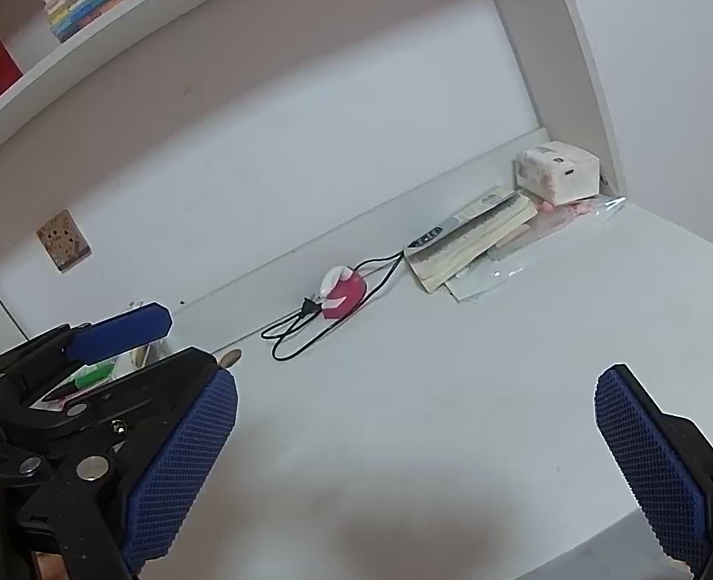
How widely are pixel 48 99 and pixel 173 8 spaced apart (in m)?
0.251

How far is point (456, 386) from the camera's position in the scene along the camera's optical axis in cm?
50.0

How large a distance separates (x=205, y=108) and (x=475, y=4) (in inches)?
18.07

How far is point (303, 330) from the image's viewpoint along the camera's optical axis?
2.448ft

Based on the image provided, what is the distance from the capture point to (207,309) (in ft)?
2.573

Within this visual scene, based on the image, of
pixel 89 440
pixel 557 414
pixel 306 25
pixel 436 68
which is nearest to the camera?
pixel 89 440

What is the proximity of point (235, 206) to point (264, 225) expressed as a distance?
0.056 m

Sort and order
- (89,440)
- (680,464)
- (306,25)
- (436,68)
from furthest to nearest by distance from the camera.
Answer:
1. (436,68)
2. (306,25)
3. (89,440)
4. (680,464)

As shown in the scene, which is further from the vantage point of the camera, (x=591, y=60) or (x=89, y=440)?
(x=591, y=60)

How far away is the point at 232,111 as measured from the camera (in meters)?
0.660

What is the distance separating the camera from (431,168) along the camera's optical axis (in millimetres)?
746

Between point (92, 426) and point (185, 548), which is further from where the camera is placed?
point (185, 548)

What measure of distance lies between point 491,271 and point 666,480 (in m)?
0.578

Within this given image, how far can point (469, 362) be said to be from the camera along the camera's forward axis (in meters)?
0.520

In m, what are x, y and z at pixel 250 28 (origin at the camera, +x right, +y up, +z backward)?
(-0.167, 0.380, -0.604)

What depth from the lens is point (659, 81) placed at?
732 millimetres

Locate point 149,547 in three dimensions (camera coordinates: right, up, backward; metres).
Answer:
(-0.039, -0.048, -0.071)

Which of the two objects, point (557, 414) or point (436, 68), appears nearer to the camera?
point (557, 414)

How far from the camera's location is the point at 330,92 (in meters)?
0.668

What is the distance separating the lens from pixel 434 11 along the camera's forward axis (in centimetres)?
62.8

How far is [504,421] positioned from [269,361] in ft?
1.305

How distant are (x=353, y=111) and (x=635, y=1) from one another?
0.603 m

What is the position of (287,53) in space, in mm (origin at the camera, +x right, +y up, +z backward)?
(-111, 349, -631)
